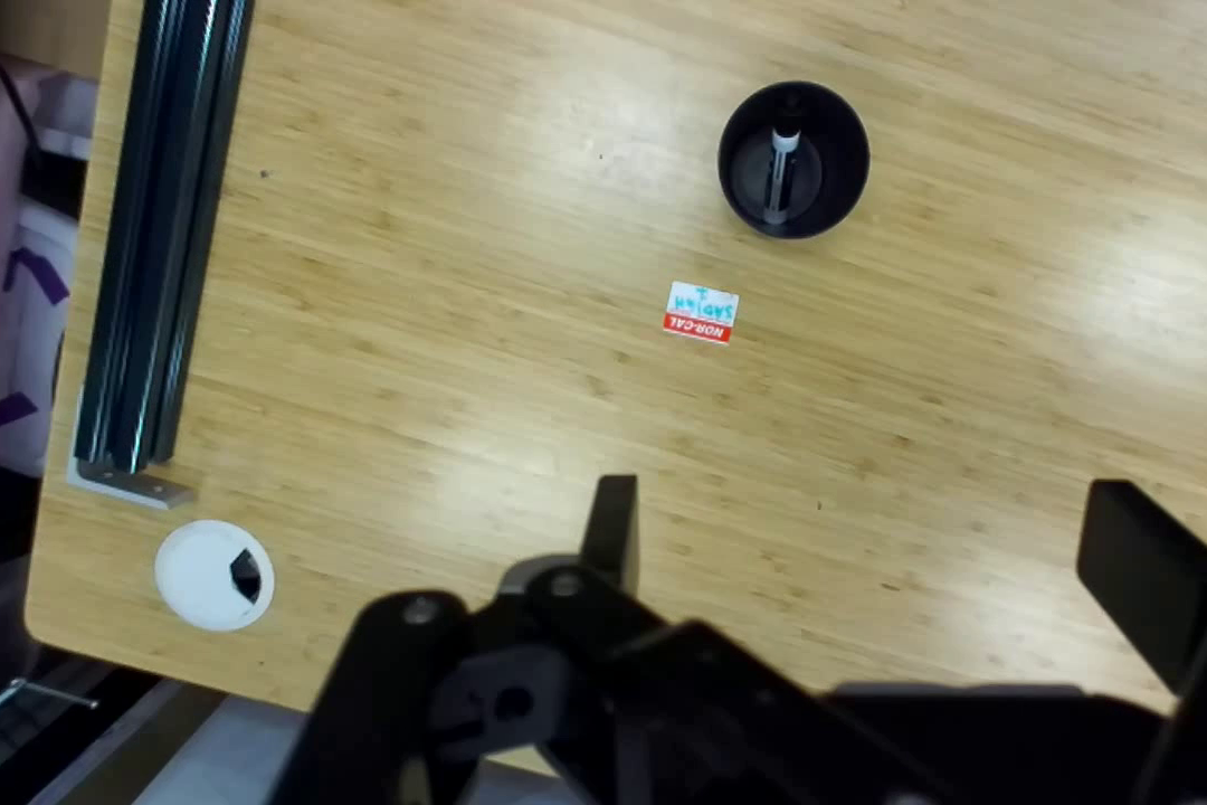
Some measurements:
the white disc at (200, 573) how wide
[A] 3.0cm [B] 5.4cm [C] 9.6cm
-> [C] 9.6cm
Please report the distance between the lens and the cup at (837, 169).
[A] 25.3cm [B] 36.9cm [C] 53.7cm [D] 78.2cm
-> [C] 53.7cm
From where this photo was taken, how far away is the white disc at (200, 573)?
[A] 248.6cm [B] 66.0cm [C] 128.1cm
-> [B] 66.0cm
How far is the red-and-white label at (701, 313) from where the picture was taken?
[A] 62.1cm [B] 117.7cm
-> [A] 62.1cm
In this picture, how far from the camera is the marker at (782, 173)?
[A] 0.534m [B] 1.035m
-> [A] 0.534m
